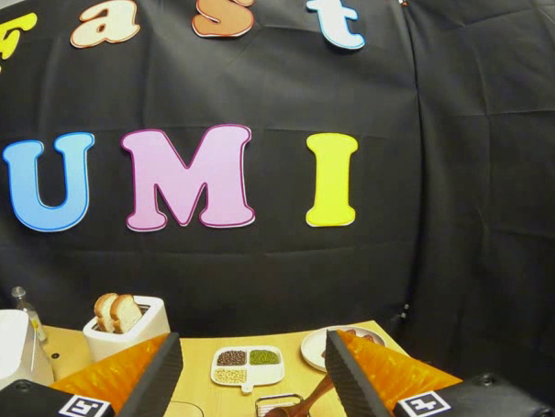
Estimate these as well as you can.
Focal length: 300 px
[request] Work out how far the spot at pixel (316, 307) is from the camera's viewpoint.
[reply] Roughly 869mm
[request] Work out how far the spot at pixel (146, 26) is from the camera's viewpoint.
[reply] Roughly 669mm
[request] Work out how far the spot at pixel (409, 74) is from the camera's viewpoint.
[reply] Roughly 935mm
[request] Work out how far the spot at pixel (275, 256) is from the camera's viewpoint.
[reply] Roughly 826mm
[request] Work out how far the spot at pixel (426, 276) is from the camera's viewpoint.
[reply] Roughly 922mm
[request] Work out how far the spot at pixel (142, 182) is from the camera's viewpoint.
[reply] Roughly 720mm
